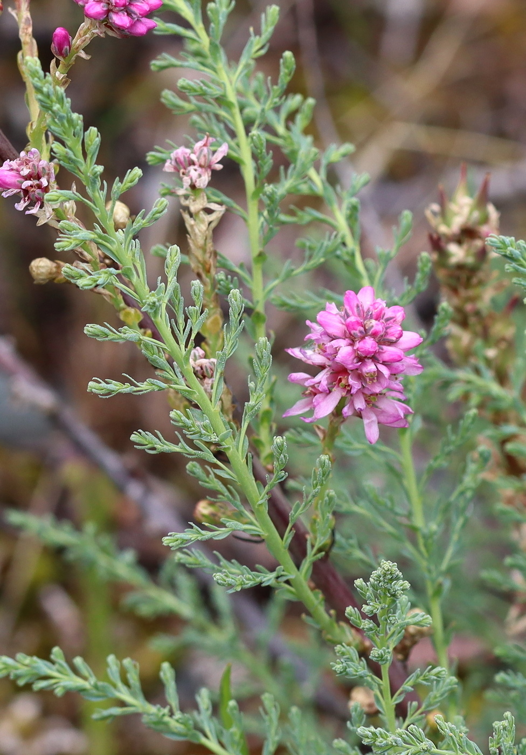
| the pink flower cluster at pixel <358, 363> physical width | 2.2 cm. |
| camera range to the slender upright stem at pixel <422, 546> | 18.2 cm. |
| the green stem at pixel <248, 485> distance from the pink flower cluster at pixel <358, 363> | 2.3 cm. |
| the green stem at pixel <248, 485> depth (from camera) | 14.9 cm. |
